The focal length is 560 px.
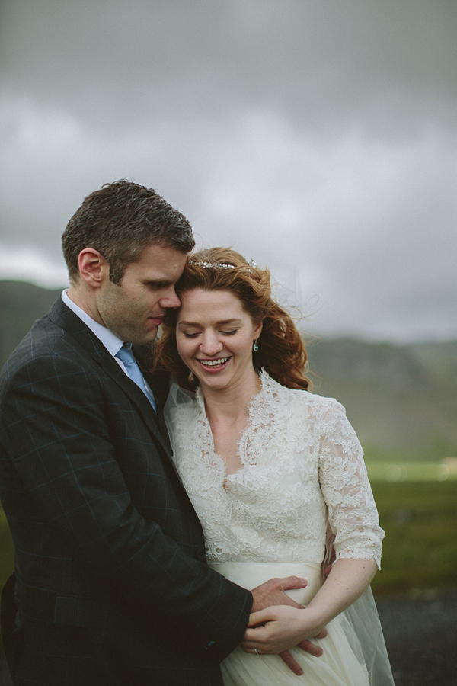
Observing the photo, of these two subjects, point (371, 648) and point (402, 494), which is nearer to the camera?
point (371, 648)

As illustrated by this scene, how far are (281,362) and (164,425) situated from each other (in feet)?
2.89

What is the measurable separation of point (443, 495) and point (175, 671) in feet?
30.8

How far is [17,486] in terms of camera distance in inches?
97.1

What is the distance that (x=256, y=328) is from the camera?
10.3 ft

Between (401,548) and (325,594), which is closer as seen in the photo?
(325,594)

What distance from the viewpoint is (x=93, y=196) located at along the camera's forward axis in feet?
8.79

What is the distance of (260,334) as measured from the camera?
324cm

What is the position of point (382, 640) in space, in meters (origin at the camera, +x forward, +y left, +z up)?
(2.89, -0.80, -1.54)

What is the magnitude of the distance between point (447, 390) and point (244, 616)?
15.9 metres

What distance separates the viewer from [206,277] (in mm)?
2893

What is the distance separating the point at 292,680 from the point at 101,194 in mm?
2449

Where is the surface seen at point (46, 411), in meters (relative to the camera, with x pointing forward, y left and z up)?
(2.27, 0.74, -0.28)

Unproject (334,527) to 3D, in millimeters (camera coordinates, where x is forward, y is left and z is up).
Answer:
(2768, -526, -910)

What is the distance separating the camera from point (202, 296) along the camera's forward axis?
9.46 feet

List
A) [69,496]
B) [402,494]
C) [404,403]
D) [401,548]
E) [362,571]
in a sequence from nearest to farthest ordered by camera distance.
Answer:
[69,496] → [362,571] → [401,548] → [402,494] → [404,403]

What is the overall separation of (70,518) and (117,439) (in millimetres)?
385

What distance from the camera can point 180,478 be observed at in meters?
2.70

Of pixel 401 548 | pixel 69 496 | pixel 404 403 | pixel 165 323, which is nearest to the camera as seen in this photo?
pixel 69 496

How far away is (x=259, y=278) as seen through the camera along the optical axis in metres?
3.07

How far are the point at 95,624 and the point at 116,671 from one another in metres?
0.23

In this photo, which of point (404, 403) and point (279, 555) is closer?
point (279, 555)

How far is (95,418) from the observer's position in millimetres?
2359
